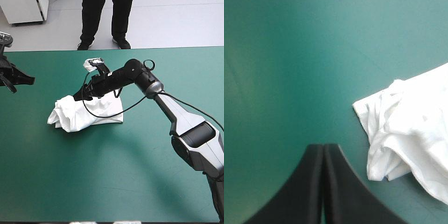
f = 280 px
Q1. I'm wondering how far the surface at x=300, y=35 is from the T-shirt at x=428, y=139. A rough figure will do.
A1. 26 cm

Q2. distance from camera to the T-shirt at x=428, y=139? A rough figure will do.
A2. 38 cm

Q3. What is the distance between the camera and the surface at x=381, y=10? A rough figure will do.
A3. 47 cm

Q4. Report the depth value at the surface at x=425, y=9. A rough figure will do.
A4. 46 cm

